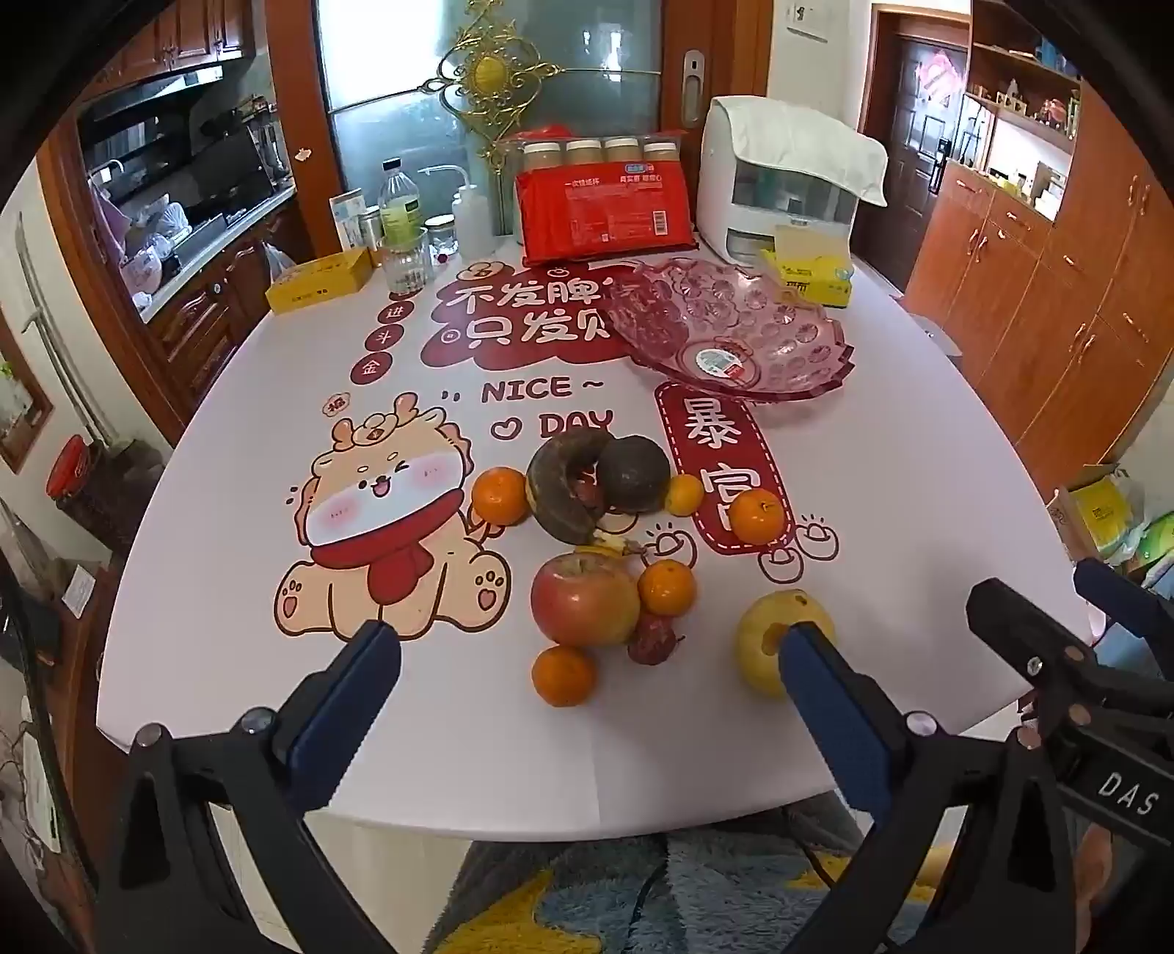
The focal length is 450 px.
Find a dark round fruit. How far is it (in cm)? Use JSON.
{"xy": [633, 472], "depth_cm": 32.5}
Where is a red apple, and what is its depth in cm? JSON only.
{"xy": [585, 601], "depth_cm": 25.3}
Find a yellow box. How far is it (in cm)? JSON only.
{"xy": [332, 276], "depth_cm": 59.7}
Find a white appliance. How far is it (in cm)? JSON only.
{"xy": [776, 164], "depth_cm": 47.0}
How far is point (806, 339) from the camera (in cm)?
45.6
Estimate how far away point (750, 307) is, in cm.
50.5
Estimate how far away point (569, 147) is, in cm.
53.1
